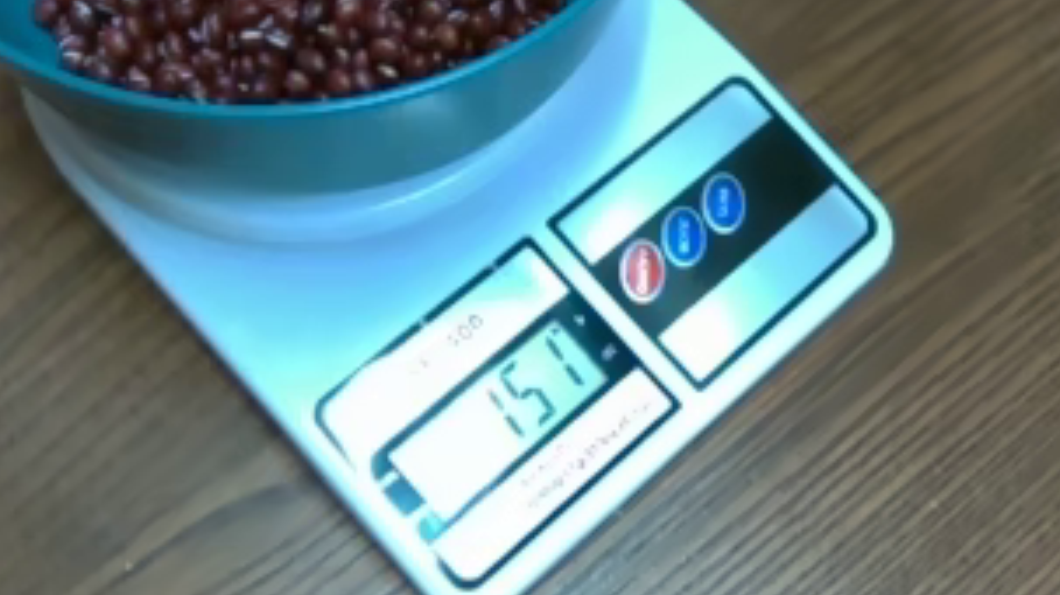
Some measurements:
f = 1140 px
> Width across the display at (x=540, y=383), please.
~2.0 centimeters
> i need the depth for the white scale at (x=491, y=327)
~27.0 centimeters
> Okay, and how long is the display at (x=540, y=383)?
~5.1 centimeters
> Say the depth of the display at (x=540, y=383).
~26.9 centimeters
